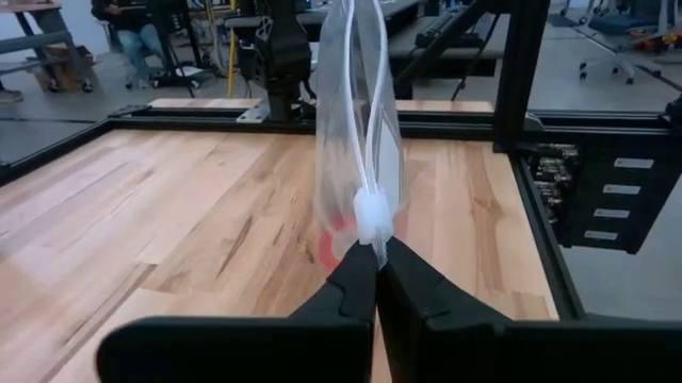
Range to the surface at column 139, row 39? around 396.4 cm
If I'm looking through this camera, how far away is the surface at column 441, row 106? around 67.3 cm
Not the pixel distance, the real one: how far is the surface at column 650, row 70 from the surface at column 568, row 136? around 408.2 cm
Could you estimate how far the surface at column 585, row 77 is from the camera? around 352.4 cm
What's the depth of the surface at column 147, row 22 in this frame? around 389.4 cm
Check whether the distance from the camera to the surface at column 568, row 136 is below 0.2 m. no
